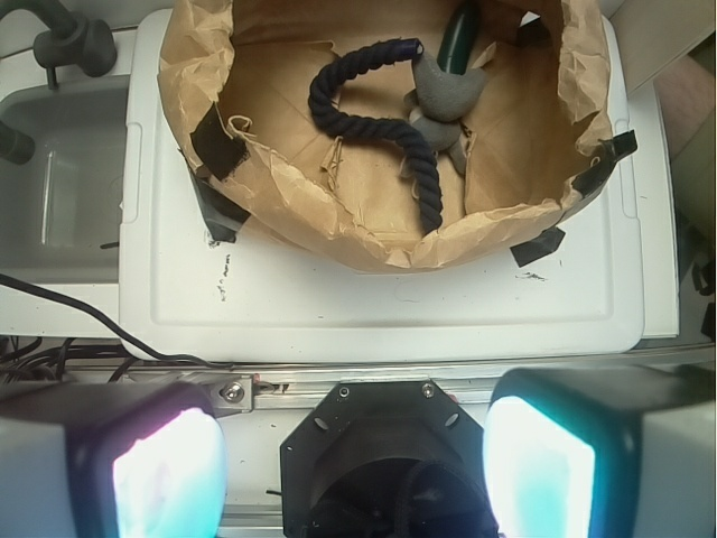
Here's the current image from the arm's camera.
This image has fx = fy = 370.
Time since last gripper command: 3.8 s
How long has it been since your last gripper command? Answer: It has been 3.8 seconds since my last gripper command.
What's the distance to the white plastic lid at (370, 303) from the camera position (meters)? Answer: 0.280
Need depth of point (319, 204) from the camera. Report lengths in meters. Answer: 0.168
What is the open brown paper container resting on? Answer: A white plastic surface
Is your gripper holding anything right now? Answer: No, I can't see anything held in the gripper.
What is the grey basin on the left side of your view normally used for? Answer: It is a sink, normally used for washing things.
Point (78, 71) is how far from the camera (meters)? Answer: 0.307
